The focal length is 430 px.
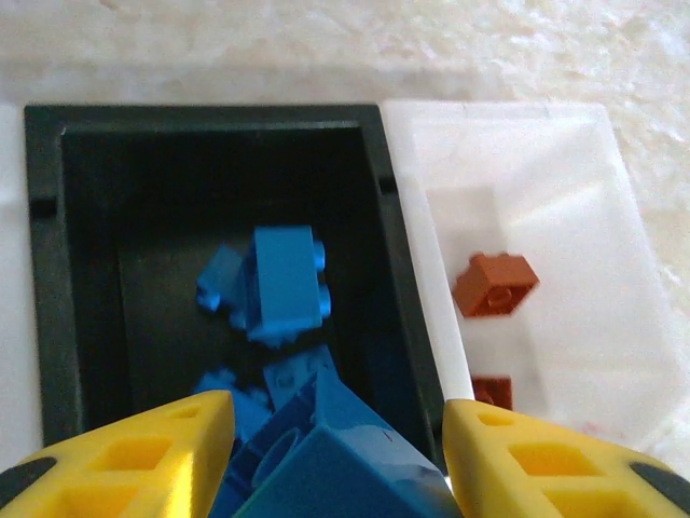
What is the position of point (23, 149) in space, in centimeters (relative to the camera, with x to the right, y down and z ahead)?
(-9.4, -3.4, 12.5)

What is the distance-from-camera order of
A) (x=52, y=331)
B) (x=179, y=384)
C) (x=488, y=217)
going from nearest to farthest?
(x=52, y=331)
(x=179, y=384)
(x=488, y=217)

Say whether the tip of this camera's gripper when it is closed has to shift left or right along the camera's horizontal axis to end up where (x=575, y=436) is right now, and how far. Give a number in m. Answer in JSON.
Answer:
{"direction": "right", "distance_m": 0.040}

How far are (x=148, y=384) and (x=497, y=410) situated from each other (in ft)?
0.52

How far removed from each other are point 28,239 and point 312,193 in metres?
0.12

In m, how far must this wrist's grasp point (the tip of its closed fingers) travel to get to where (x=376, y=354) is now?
0.08

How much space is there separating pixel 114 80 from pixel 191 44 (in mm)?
46

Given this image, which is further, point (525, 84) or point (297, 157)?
point (525, 84)

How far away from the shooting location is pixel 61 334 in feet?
0.39

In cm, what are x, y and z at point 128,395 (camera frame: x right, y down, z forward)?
(-8.8, 5.6, 17.7)

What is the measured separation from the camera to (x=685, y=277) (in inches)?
12.07

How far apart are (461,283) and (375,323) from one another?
0.09m

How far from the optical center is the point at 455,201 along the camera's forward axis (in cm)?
25.8

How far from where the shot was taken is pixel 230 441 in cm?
8.8

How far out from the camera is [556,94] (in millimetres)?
310

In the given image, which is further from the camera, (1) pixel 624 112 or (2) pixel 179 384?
(1) pixel 624 112

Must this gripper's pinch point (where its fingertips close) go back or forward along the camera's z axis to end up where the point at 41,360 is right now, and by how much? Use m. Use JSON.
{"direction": "forward", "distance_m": 0.021}

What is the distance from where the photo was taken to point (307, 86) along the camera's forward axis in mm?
250

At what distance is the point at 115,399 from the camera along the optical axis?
15.0cm

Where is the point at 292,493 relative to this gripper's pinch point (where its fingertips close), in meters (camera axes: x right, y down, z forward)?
(-0.008, 0.004, -0.025)

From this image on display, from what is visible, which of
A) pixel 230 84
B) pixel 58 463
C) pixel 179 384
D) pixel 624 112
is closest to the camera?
pixel 58 463

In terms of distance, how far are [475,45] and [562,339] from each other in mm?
207

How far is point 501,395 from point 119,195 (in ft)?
0.66

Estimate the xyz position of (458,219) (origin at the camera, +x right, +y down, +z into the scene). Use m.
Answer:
(0.073, -0.026, 0.256)

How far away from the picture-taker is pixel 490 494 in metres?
0.07

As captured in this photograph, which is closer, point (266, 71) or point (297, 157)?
point (297, 157)

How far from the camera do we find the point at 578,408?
0.23 m
